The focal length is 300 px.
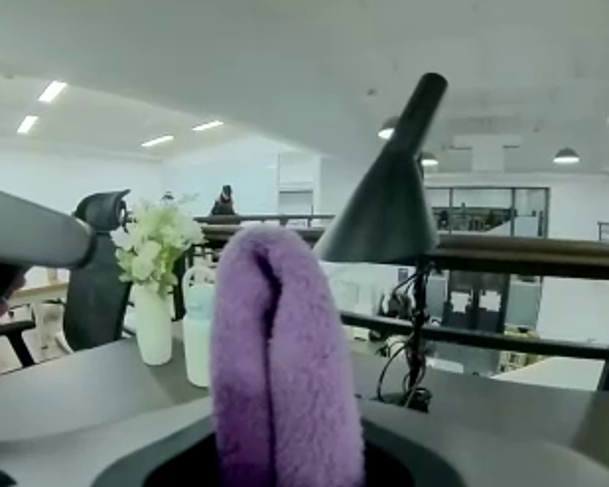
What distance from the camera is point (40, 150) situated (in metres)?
4.702

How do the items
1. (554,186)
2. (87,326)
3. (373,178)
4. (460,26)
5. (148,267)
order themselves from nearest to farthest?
(373,178)
(148,267)
(87,326)
(460,26)
(554,186)

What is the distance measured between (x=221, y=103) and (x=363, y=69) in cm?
202.3

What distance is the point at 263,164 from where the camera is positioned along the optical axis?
5697 millimetres

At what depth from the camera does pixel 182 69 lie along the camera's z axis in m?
2.608

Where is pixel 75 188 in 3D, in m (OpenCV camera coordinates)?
(-4.894, -1.198, 5.333)

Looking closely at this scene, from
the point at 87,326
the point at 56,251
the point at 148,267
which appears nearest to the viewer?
the point at 56,251

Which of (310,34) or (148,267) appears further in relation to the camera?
(310,34)

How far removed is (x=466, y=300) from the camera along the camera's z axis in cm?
659.7

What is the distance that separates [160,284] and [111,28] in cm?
274.3

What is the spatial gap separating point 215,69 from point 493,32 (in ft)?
10.872

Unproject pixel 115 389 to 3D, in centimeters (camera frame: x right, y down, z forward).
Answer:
(-33.6, 26.4, 44.4)

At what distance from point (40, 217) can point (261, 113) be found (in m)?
3.998

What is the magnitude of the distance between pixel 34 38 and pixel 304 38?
2797mm

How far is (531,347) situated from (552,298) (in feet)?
22.260

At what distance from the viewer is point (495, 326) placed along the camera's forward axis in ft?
20.802

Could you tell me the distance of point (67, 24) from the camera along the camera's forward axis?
1.627 m

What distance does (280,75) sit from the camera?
3574mm

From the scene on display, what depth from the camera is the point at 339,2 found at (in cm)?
263.5

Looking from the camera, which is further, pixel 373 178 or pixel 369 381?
pixel 369 381

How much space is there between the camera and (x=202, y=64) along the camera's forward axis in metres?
2.738

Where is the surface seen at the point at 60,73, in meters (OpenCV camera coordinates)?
(-1.954, -1.385, 1.771)
